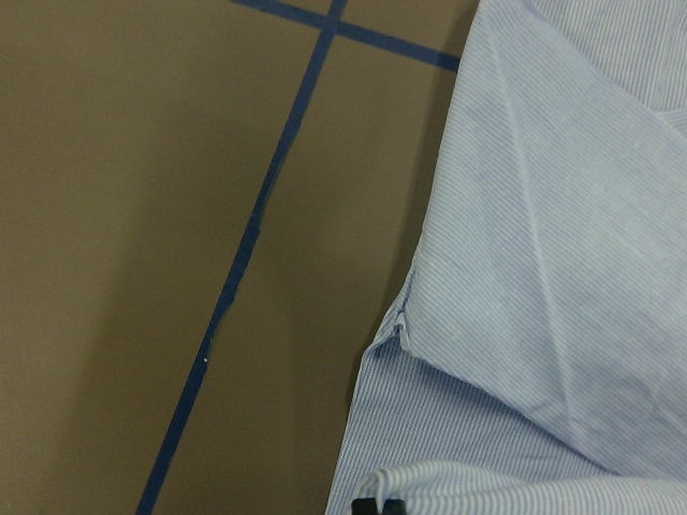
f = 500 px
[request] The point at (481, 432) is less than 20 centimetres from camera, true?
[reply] No.
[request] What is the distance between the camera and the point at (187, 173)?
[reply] 33.3 centimetres.
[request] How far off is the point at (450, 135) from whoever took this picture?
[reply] 30.3 centimetres.
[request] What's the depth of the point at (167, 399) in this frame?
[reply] 31.9 centimetres.
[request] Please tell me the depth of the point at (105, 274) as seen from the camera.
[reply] 33.1 centimetres.
